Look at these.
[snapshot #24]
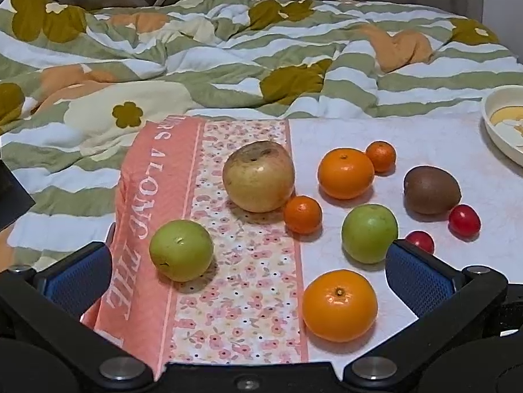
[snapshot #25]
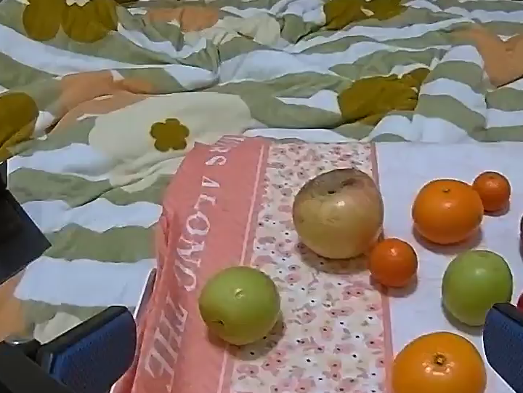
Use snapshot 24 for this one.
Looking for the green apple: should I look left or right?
left
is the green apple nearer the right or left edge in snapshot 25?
right
